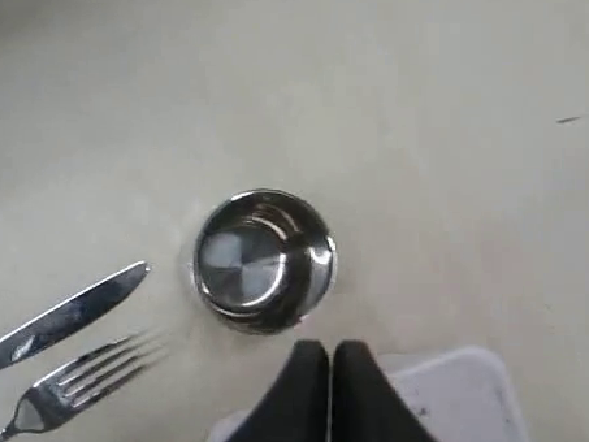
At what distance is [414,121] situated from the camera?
0.405 m

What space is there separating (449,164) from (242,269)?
0.491ft

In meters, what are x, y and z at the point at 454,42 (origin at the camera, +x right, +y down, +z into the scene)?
(0.104, -0.116, 0.417)

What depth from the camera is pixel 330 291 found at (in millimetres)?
379

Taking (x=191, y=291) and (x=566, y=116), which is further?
(x=566, y=116)

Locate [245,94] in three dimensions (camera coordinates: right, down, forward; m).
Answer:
(-0.029, -0.075, 0.379)

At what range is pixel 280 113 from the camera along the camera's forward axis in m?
0.383

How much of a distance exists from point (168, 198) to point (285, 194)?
0.067 metres

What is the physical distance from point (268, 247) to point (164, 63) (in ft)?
0.396

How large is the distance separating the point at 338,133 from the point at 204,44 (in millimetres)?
94

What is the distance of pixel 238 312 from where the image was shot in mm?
363

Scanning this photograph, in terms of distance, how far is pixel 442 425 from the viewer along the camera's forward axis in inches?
15.23

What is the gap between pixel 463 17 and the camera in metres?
0.421

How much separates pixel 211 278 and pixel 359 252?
91 millimetres

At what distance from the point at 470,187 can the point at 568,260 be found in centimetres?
8.5

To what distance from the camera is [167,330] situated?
0.354 meters

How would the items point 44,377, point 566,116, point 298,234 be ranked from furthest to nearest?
point 566,116 > point 298,234 > point 44,377

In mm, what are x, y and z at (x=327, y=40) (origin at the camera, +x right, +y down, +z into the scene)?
(20, -111, 395)

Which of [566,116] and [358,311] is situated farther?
[566,116]

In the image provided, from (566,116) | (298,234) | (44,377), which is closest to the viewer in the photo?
(44,377)

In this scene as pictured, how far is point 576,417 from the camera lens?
41.1 centimetres

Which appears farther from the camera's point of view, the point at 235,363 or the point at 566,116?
the point at 566,116

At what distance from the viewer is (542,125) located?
428mm
